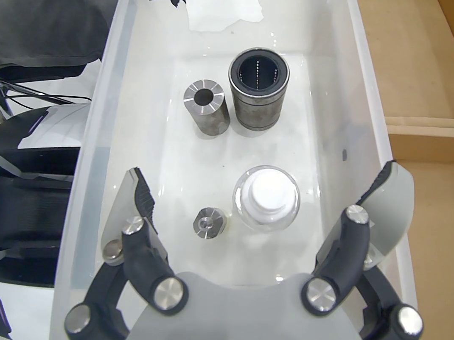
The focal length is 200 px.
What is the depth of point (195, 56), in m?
0.26
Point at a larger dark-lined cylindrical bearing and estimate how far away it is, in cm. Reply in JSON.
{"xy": [258, 73], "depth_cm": 18.8}
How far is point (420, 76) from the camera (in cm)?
24.2
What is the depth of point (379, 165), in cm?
12.1
